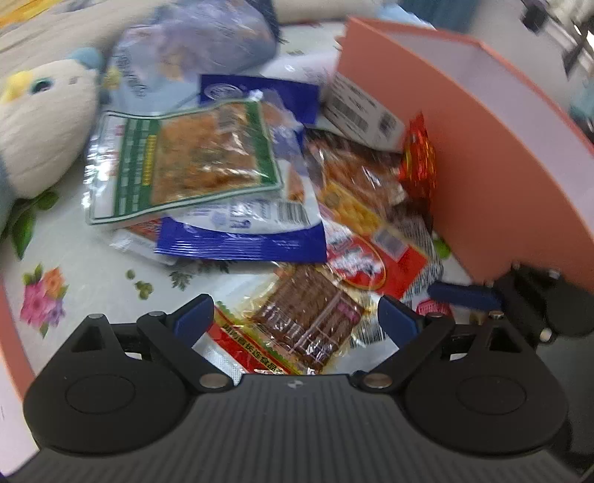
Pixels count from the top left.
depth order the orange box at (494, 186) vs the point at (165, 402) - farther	orange box at (494, 186)
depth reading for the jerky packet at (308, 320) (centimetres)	17
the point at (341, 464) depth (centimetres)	4
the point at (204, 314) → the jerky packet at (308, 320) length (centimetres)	7
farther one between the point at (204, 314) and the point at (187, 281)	point at (187, 281)
